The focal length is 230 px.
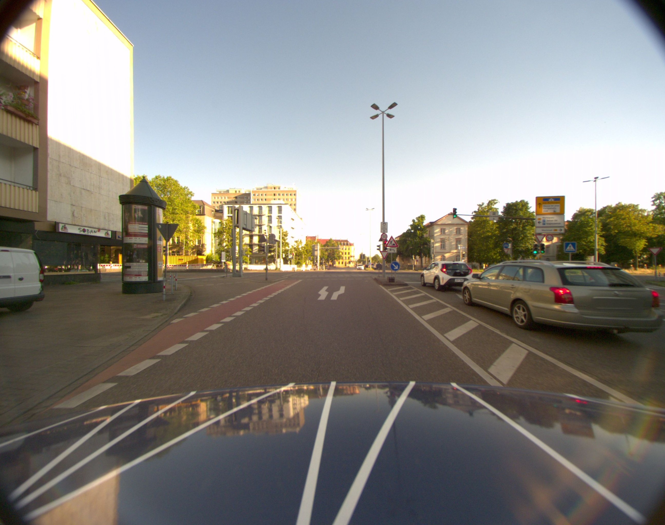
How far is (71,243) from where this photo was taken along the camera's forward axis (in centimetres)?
1382

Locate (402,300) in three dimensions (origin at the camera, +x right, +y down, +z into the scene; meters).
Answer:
(2.76, 1.42, 9.41)

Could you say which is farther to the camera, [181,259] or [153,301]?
[181,259]

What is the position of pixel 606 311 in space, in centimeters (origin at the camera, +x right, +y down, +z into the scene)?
(463, 78, 396)

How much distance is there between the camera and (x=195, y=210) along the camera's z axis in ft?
179

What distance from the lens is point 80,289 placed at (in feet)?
42.7

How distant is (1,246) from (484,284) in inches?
727

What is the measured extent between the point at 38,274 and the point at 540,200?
2865 cm

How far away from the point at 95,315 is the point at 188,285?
10.4 metres

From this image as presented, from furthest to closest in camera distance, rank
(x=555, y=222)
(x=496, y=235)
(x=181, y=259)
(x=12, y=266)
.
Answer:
1. (x=496, y=235)
2. (x=181, y=259)
3. (x=555, y=222)
4. (x=12, y=266)

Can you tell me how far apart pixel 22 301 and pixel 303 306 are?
24.6 feet

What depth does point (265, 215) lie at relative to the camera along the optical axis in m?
66.4

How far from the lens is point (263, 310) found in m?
8.07

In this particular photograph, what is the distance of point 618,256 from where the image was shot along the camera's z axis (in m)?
58.3

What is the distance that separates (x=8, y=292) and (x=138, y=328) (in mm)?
3219

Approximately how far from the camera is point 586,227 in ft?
169

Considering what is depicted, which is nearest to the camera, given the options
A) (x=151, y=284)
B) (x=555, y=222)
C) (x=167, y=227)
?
(x=167, y=227)

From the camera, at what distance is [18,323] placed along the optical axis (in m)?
5.95

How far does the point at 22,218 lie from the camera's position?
938 centimetres

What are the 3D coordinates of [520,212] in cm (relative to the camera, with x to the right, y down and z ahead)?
(4184, -1182, 5220)

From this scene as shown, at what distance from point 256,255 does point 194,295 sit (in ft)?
185

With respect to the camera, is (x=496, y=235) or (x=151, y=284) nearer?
(x=151, y=284)

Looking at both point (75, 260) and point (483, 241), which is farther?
point (483, 241)
